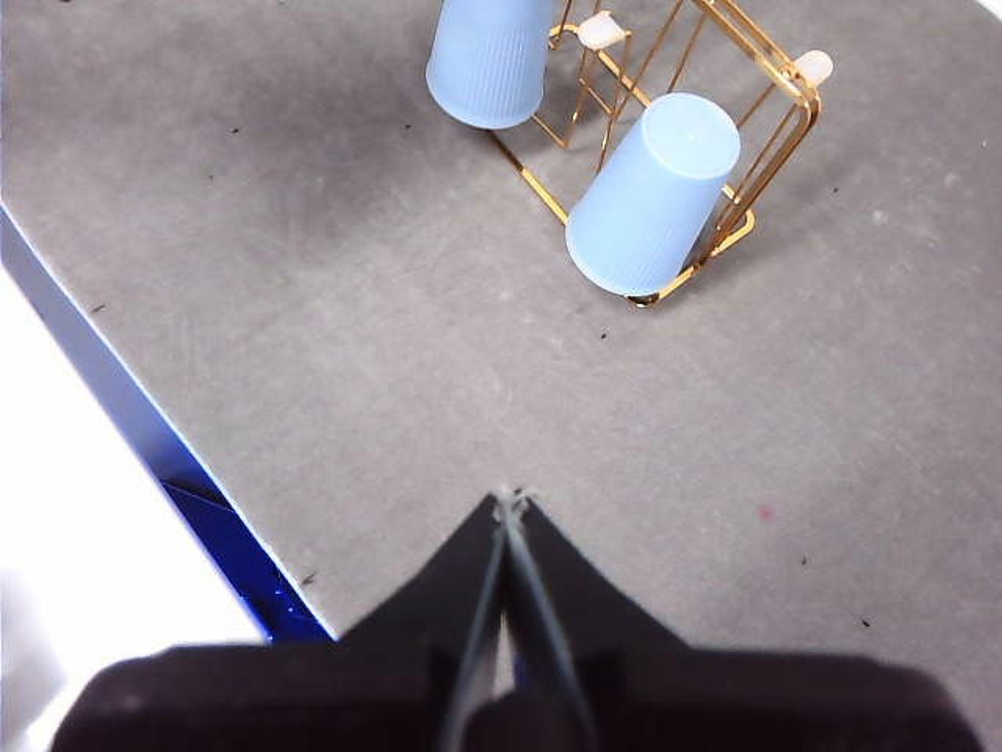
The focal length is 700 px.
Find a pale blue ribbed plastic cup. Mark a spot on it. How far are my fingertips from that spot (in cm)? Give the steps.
Where the fingertips would meet: pixel (512, 510), depth ≈ 13.4 cm
Pale blue ribbed plastic cup: pixel (637, 220), depth ≈ 39.8 cm
Forward = object depth − fingertip depth = 39.8 − 13.4 = 26.4 cm
Right of the fingertips ≈ 7.0 cm
Down from the fingertips ≈ -11.3 cm
Distance = √(forward² + right² + down²) = √(26.4² + 7.0² + (-11.3)²) = 29.6 cm
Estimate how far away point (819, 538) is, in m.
0.465
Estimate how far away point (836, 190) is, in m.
0.563
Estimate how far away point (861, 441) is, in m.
0.493
